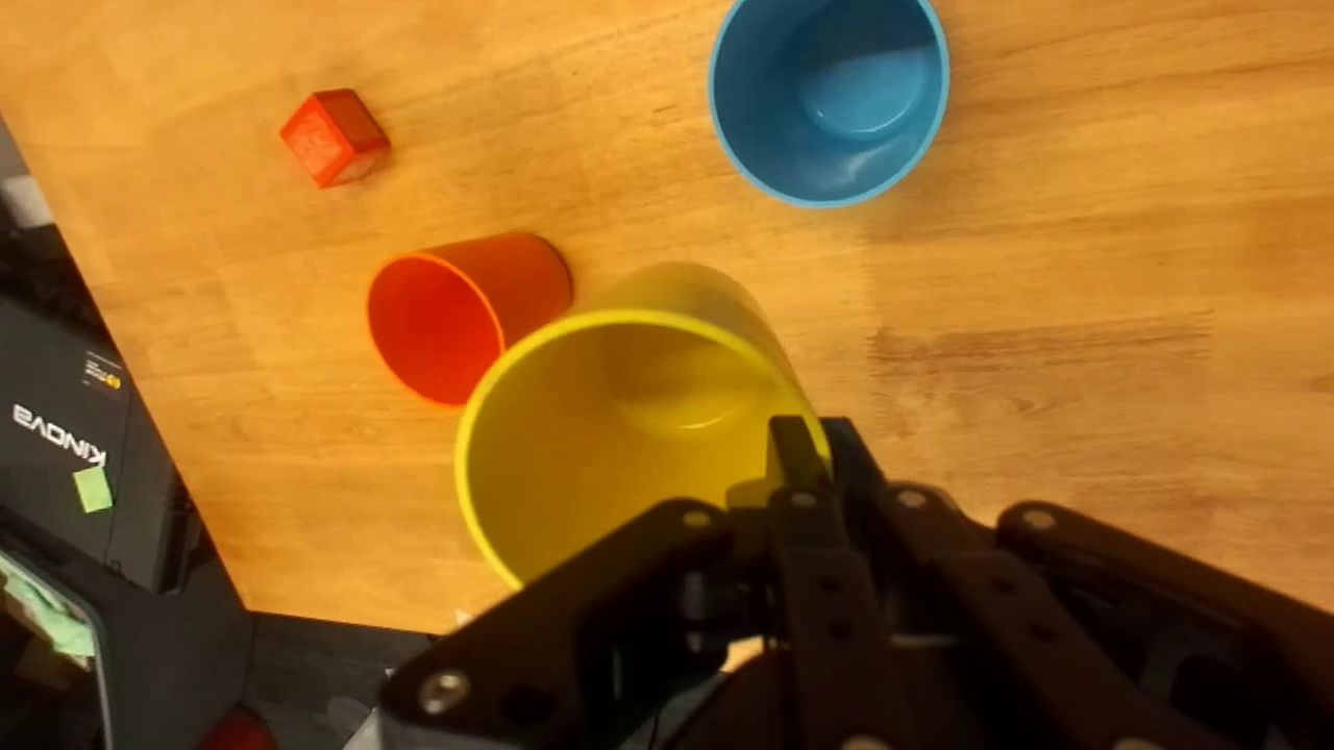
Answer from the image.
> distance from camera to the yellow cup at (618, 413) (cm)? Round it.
23cm.
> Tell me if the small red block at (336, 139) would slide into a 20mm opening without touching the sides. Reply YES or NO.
NO.
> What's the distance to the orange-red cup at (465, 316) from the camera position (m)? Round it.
0.42m.
